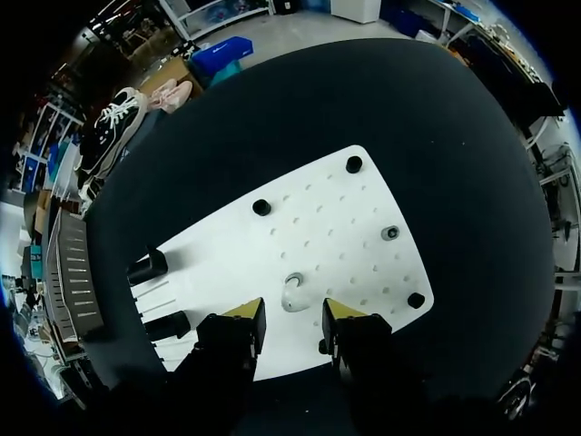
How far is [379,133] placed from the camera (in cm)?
15.5

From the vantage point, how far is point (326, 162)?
0.494 feet

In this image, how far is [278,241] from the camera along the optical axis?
148 mm

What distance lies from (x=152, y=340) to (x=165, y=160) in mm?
205

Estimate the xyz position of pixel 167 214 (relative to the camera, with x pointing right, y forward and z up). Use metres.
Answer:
(-0.138, 0.175, 0.014)

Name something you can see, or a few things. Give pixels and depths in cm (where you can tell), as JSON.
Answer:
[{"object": "board", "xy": [328, 218], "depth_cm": 14.5}, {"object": "white earbud", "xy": [292, 292]}]

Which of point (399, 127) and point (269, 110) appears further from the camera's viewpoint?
point (269, 110)

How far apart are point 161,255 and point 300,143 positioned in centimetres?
16.6

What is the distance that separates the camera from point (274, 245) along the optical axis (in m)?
0.148

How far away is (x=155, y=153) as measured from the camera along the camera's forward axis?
0.192 metres

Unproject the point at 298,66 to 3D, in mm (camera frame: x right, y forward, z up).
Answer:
(5, 179, 205)

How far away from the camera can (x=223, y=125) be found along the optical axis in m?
0.179

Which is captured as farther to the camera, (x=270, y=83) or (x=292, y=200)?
(x=270, y=83)

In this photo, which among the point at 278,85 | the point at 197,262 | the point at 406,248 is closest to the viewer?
the point at 406,248

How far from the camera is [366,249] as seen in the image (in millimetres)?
139

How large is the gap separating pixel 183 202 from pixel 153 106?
0.589 meters

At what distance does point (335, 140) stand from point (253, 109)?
3.81 inches

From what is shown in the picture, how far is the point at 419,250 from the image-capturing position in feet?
0.453
